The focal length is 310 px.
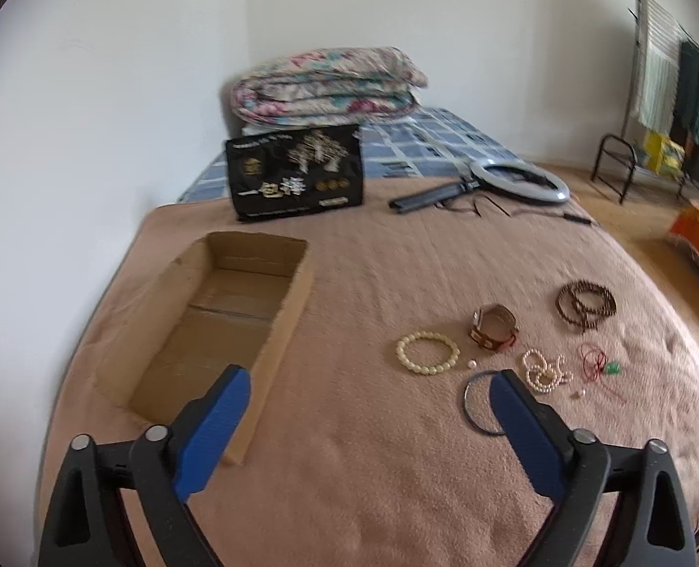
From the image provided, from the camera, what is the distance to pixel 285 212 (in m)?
0.52

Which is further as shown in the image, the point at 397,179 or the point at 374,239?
the point at 397,179

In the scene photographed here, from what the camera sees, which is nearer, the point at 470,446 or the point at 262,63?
the point at 470,446

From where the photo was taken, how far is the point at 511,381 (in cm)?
9.4

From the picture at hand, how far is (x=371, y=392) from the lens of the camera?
27.6cm

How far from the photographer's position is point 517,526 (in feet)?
0.53

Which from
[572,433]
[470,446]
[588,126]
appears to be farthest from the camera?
[588,126]

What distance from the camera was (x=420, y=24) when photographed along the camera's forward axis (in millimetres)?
1108

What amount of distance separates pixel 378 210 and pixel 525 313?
306mm

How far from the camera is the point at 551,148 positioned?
5.115 feet

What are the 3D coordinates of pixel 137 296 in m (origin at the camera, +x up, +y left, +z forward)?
(-0.019, 0.327, 0.390)

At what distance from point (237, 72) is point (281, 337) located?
1.31m

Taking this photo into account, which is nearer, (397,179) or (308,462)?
(308,462)

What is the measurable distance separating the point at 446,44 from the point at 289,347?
1.67 m

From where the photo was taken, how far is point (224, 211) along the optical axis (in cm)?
55.2

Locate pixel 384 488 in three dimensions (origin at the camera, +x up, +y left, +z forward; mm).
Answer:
(-166, -26, 207)

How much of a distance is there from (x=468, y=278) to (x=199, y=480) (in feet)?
1.25

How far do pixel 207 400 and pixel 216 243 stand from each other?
351 millimetres

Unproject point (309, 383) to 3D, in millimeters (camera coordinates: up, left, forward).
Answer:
(-97, 39, 286)

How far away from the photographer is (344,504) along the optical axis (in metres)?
0.20

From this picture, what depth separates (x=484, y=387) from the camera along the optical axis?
0.27 meters

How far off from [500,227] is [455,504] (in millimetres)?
435

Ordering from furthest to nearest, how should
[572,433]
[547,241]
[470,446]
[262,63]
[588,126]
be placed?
[588,126], [262,63], [547,241], [470,446], [572,433]
